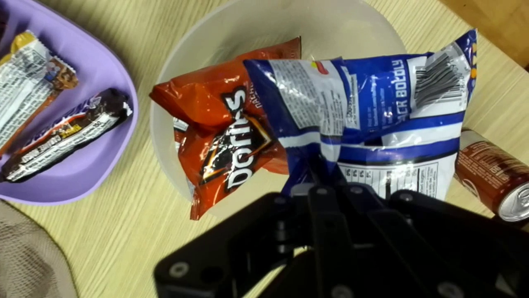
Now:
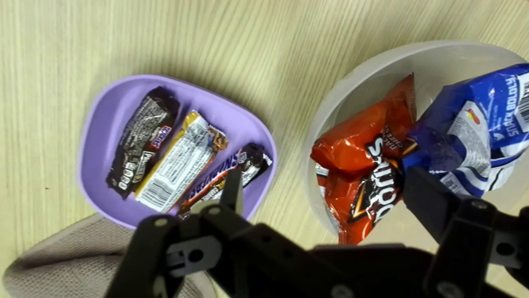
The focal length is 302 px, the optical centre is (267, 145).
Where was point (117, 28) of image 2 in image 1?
out of view
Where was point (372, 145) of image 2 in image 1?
[230, 96]
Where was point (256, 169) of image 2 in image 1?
[111, 118]
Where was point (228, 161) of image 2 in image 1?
[80, 106]
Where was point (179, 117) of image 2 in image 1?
[9, 37]
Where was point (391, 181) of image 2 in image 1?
[249, 141]
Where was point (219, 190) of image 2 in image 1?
[62, 139]
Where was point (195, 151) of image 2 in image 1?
[25, 83]
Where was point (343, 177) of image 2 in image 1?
[200, 133]
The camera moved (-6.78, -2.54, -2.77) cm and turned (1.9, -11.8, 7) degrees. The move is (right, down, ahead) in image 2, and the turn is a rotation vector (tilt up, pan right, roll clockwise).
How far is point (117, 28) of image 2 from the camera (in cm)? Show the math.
Same point in image 1: out of view, so can't triangulate
Estimated depth ≈ 26.7 cm
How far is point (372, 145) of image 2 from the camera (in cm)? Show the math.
Same point in image 1: (230, 96)
Lens distortion: small
With the camera's turn undone = (230, 96) rotated by (-1.9, 11.8, -7) degrees = (287, 108)
Shift in x = 287 − 372 = -85 px
Pixels from centre = 287 − 267 = 20 px
Depth = (focal length × move right − pixels from centre × move ahead) / shift = (302 × (-6.78) − 20 × (-2.77)) / (-85) = (-2047.56 − (-55.4)) / (-85) = -1992.16 / (-85) = 23.4 cm
